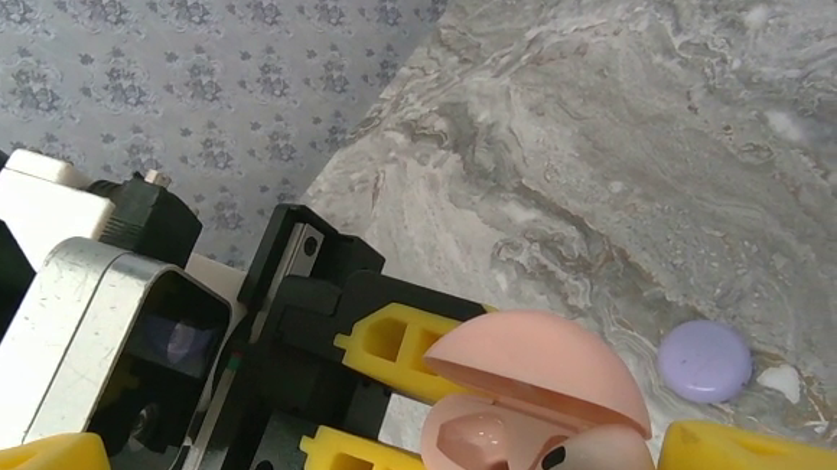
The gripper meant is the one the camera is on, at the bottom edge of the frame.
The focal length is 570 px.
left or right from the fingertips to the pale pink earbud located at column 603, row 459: Right.
